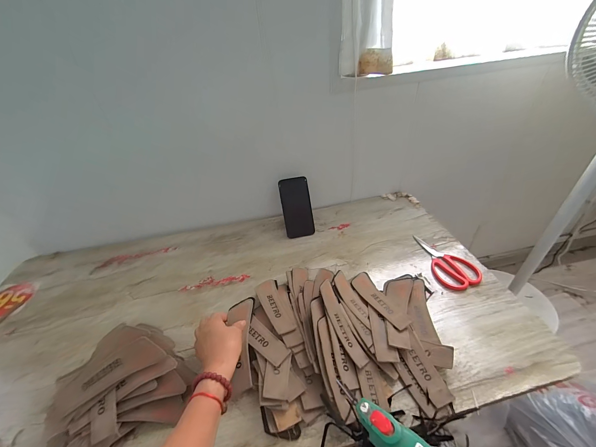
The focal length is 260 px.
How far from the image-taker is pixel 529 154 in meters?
0.906

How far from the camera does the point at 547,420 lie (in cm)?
69.6

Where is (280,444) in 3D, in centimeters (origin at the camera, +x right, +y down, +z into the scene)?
(-2.6, 33.3, 39.7)

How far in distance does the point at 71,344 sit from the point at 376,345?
2.051 feet

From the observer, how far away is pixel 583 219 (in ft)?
4.249

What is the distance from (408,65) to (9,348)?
1.210 m

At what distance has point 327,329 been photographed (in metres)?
0.472

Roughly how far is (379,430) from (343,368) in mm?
176

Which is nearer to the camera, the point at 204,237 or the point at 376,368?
the point at 376,368

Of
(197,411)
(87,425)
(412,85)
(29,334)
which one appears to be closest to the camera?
(197,411)

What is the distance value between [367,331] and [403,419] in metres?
0.137

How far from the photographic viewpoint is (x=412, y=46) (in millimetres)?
822

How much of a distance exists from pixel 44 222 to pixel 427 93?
1375 mm

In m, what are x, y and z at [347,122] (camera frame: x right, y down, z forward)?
(0.134, -0.276, 0.725)

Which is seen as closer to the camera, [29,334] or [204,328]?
[204,328]

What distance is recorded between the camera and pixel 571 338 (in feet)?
3.518

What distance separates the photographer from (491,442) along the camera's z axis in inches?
30.83

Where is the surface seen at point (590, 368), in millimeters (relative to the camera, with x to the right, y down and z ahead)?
(1095, 542, 992)

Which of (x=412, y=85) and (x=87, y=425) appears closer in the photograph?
(x=87, y=425)

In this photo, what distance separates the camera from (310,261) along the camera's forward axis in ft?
2.285

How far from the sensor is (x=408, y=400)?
1.432ft

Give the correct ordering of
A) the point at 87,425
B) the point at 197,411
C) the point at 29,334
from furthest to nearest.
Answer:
the point at 29,334
the point at 87,425
the point at 197,411

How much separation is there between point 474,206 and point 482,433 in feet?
2.577
